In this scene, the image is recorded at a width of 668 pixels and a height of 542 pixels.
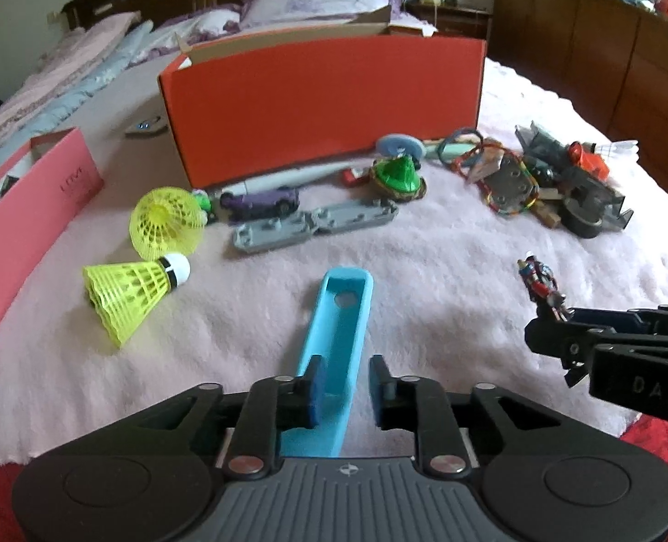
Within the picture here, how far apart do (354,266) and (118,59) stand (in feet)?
5.09

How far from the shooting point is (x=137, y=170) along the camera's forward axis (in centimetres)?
38.8

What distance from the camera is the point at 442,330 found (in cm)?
21.2

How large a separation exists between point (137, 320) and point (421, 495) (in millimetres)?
226

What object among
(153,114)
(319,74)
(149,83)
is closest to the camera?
(319,74)

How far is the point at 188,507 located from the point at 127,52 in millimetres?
1731

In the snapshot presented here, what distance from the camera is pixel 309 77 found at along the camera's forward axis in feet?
0.90

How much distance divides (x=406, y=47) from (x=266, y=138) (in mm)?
163

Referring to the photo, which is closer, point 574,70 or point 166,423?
point 166,423

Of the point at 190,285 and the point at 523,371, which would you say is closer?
the point at 523,371

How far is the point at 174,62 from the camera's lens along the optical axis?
1.031 feet

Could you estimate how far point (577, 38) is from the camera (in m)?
0.98

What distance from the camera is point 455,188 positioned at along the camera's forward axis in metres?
0.32

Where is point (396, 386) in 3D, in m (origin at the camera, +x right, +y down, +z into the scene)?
(0.020, 0.037, 0.105)

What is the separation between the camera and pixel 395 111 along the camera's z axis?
1.060 ft

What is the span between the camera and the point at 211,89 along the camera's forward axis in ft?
0.83

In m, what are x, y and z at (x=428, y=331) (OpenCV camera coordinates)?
(0.061, 0.039, 0.213)

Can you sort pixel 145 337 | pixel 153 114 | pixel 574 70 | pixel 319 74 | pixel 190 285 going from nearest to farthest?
pixel 145 337 < pixel 190 285 < pixel 319 74 < pixel 153 114 < pixel 574 70

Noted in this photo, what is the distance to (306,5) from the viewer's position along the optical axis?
125.6 centimetres

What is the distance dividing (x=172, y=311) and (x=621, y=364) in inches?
10.58

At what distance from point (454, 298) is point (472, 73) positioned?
0.26 meters

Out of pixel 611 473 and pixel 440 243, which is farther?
pixel 440 243

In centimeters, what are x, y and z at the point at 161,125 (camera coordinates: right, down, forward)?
(-27.6, -23.2, 46.2)
